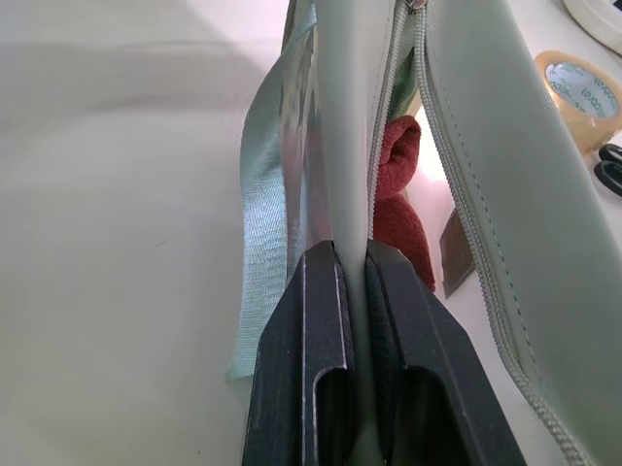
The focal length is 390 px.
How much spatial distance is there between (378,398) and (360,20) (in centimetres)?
8.2

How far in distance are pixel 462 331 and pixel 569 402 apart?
4.0 cm

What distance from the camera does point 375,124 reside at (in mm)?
94

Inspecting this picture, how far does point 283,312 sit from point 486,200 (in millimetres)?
63

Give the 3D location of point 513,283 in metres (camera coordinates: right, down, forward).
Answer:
(0.049, 0.012, 0.090)

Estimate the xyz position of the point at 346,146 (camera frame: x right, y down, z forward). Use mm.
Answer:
(9, -19, 83)

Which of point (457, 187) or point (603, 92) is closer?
point (457, 187)

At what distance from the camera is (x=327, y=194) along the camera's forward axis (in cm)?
8.5

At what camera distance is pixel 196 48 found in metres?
0.320

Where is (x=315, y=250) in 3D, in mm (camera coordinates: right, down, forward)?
(2, 4, 79)

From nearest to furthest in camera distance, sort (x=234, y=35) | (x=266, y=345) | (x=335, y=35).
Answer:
(x=266, y=345), (x=335, y=35), (x=234, y=35)

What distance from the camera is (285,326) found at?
6.4cm

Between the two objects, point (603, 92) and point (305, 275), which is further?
point (603, 92)

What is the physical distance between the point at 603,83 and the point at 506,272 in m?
0.392

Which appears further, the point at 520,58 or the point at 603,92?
the point at 603,92

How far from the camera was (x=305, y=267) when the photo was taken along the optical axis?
0.074 m

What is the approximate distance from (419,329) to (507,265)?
4.3 centimetres

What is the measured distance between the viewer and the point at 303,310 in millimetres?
65

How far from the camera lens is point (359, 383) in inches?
2.69

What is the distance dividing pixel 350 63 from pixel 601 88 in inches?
15.79

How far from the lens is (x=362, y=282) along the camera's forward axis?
0.076m

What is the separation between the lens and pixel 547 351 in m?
0.084

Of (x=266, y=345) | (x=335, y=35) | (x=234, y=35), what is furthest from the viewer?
(x=234, y=35)
